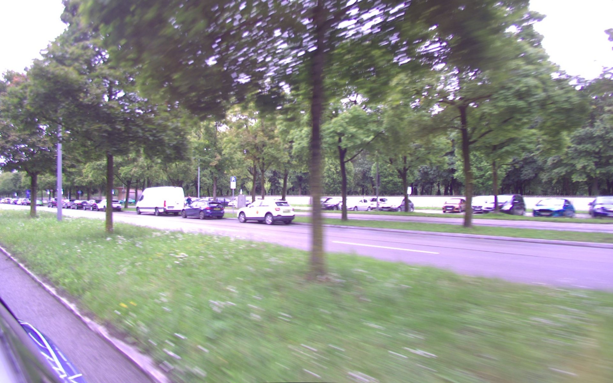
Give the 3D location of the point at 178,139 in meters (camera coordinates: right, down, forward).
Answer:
(-3.86, -1.56, 10.01)

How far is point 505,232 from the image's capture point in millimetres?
13808

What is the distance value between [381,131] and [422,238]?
600 centimetres

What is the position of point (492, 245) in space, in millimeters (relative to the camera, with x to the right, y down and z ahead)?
(6461, 1820, 10784)

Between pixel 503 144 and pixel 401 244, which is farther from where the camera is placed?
pixel 503 144

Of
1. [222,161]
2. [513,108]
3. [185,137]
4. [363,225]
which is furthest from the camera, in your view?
[222,161]

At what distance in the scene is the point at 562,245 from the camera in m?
11.0

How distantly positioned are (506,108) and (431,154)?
8351mm

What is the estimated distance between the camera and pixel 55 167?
698 inches

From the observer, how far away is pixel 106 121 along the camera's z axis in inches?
334

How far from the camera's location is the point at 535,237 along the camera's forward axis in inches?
491

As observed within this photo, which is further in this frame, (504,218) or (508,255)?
(504,218)

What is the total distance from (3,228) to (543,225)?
78.4ft

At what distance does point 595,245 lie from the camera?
36.4 feet

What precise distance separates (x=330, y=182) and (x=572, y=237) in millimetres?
43062

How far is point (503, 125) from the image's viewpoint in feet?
46.2

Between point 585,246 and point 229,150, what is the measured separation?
66.4 ft

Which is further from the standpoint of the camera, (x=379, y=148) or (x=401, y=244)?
(x=379, y=148)

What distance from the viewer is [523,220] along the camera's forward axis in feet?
59.9

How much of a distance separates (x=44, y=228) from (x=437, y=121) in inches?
692

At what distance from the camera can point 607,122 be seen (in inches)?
506

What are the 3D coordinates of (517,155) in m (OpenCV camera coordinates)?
(14.89, -2.32, 21.99)

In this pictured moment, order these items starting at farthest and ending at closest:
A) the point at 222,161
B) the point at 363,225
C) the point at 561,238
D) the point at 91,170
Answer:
the point at 91,170, the point at 222,161, the point at 363,225, the point at 561,238
